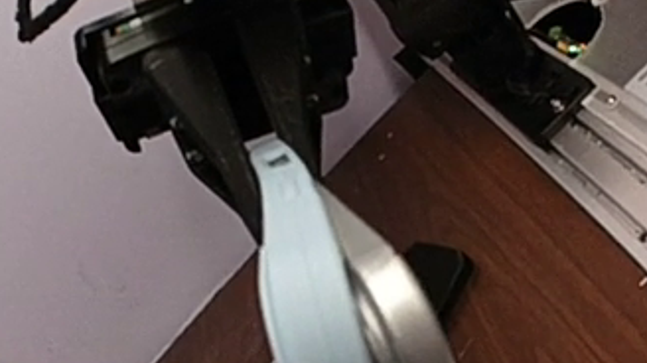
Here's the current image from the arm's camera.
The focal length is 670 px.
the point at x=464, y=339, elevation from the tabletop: 0.0 centimeters
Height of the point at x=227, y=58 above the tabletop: 27.5 centimeters
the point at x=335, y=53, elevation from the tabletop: 23.8 centimeters
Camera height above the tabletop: 32.7 centimeters
